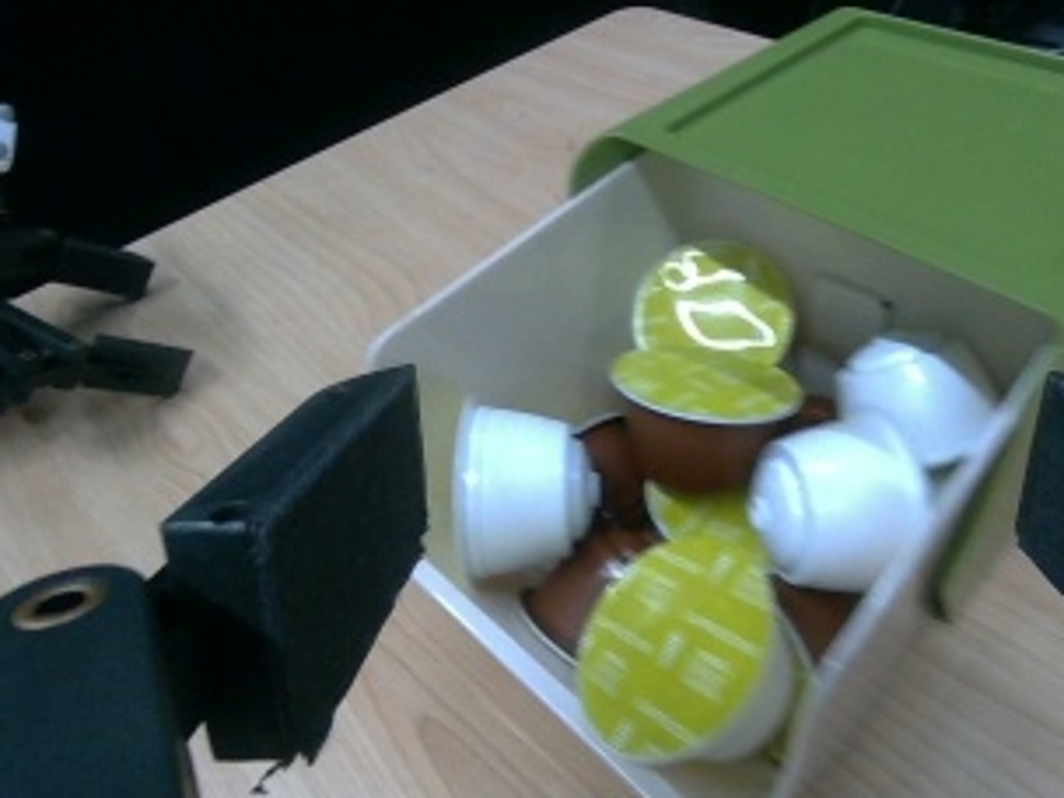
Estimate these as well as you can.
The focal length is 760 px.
From where this photo was taken, how far away is the little white cup seen at column 526, row 484? Roughly is fine. Spell it out.
Answer:
one hundred ninety-seven millimetres
will need to grip the little white cup seen at column 526, row 484, how wide is it
Roughly is fine. Spell it out.
Answer:
forty millimetres
depth from camera for the green lid seen at column 1009, row 159
Roughly is fine. Spell it out.
Answer:
two hundred eight millimetres
Distance between the little white cup seen at column 526, row 484 and the green lid seen at column 1009, row 159 please
Roughly is fine. Spell it out.
Answer:
one hundred fifty-eight millimetres
